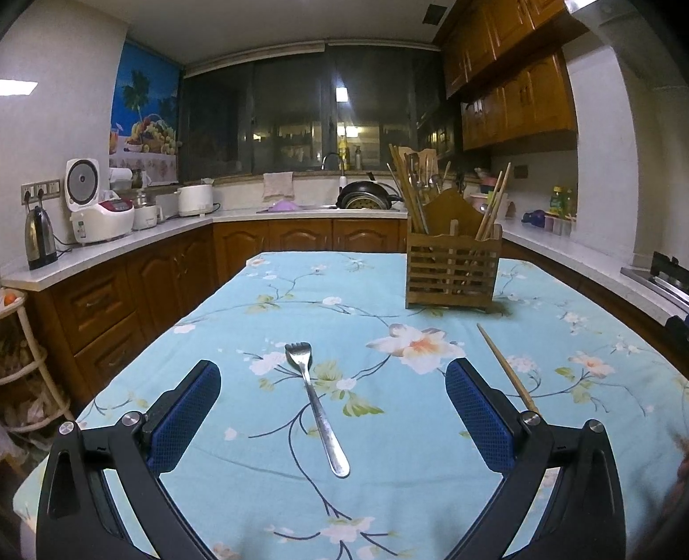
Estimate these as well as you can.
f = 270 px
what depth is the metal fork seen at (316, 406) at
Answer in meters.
It's 0.21 m away.
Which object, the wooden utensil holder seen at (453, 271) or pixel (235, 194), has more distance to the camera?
Pixel (235, 194) is farther.
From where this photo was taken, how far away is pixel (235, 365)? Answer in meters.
I'd say 0.26 m.
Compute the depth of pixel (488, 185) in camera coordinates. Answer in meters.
Its depth is about 1.58 m.
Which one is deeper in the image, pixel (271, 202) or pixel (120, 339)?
Pixel (271, 202) is further.
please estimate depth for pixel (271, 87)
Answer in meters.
Roughly 1.77 m from the viewpoint.
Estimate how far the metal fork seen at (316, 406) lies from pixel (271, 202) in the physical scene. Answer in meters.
I'd say 1.88 m.
